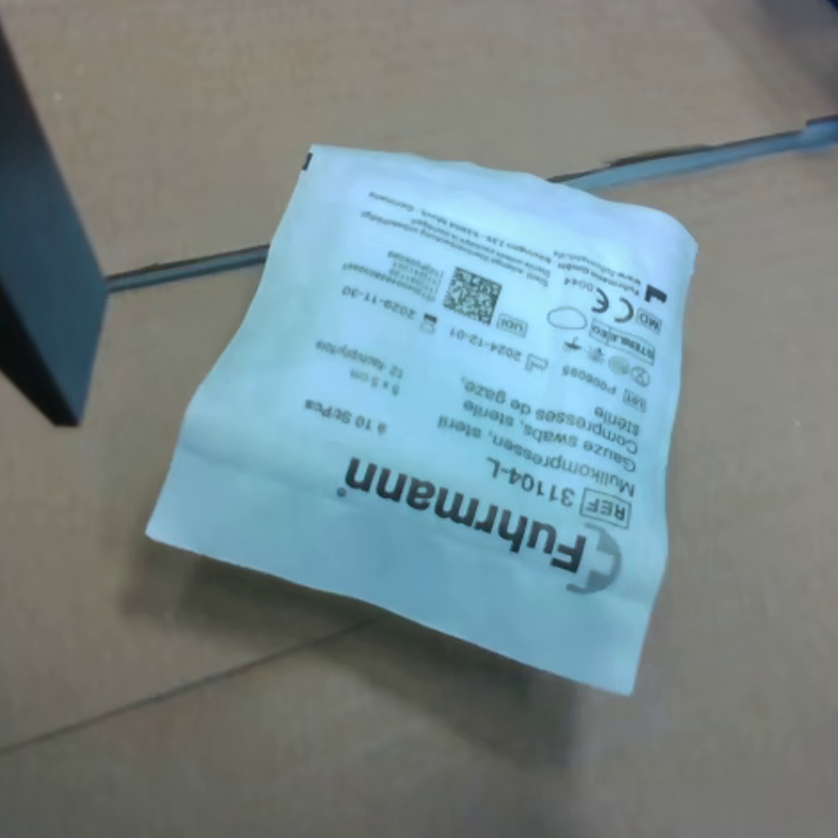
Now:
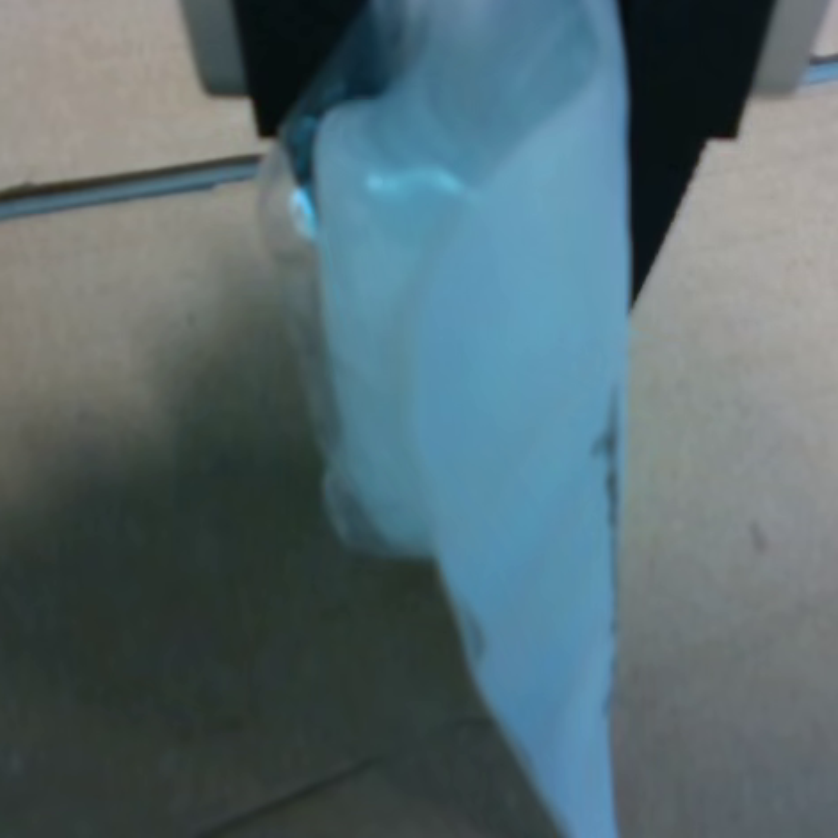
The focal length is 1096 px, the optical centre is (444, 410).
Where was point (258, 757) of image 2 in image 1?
[301, 615]
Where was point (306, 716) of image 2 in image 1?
[328, 595]
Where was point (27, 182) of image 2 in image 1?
[155, 262]
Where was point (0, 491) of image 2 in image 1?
[152, 462]
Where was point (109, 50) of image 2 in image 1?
[204, 162]
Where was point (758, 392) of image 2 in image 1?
hidden
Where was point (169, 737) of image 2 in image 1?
[252, 603]
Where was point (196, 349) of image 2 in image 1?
hidden
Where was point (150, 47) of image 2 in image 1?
[231, 158]
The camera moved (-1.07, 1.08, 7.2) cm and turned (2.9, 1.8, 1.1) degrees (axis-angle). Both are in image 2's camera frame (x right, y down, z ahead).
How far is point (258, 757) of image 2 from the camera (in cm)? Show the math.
In image 1: (301, 615)
Lens distortion: small
With the camera's turn undone = (301, 615) rotated by (-2.9, -1.8, -1.1) degrees = (269, 677)
Shift in y = 677 − 757 = -80 px
Pixels from centre = 677 − 410 = 267 px
Depth = (focal length × move down − pixels from centre × move ahead) / shift = (1096 × 1.08 − 267 × 7.2) / (-80) = (1183.68 − 1922.4) / (-80) = -738.72 / (-80) = 9.2 cm
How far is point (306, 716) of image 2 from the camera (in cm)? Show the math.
In image 1: (328, 595)
Lens distortion: small
With the camera's turn undone = (328, 595) rotated by (-2.9, -1.8, -1.1) degrees = (296, 656)
Shift in y = 656 − 716 = -60 px
Pixels from centre = 656 − 410 = 246 px
Depth = (focal length × move down − pixels from centre × move ahead) / shift = (1096 × 1.08 − 246 × 7.2) / (-60) = (1183.68 − 1771.2) / (-60) = -587.52 / (-60) = 9.8 cm
